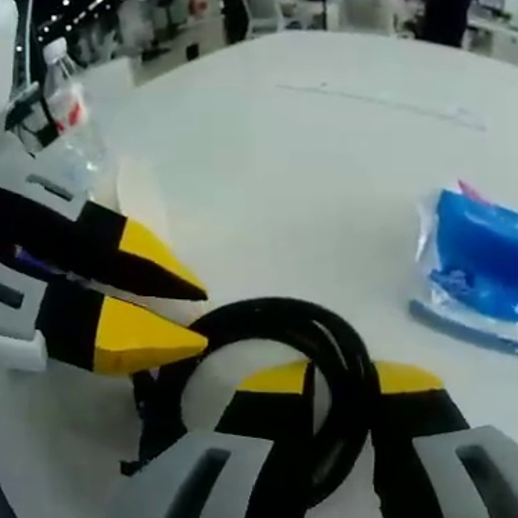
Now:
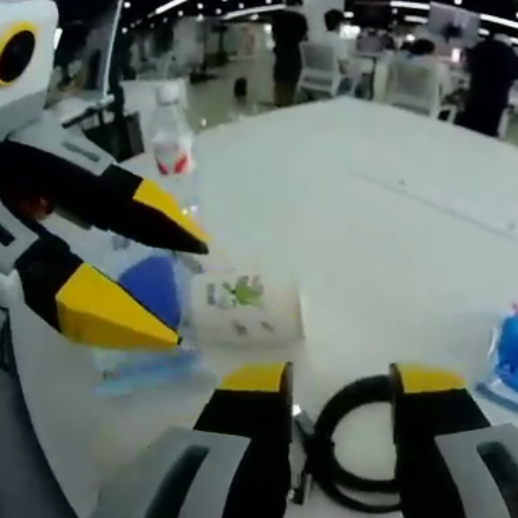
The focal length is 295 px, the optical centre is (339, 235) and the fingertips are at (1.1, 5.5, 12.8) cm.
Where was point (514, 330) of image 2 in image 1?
[458, 212]
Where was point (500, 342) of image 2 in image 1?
[438, 233]
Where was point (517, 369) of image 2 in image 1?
[476, 277]
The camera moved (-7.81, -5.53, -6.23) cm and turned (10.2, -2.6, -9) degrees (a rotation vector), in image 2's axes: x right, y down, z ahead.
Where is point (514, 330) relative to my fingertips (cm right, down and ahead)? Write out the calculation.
Same point in image 1: (458, 212)
Lens distortion: too large to triangulate
Depth ≈ 20.7 cm
Right of the camera ≈ 14.8 cm
Down from the camera ≈ 8.0 cm
From the fingertips = (right, down, depth) − fingertips = (14.8, 8.0, 20.7) − (1.1, 5.5, 12.8) = (13.7, 2.5, 7.9) cm
Would the fingertips close on that exact spot? no
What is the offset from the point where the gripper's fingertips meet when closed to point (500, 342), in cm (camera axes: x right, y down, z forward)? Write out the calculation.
Same point in image 1: (438, 233)
Lens distortion: too large to triangulate
Depth ≈ 21.1 cm
Right of the camera ≈ 13.7 cm
Down from the camera ≈ 9.1 cm
From the fingertips = (right, down, depth) − fingertips = (13.7, 9.1, 21.1) − (1.1, 5.5, 12.8) = (12.6, 3.6, 8.3) cm
Would the fingertips close on that exact spot? no
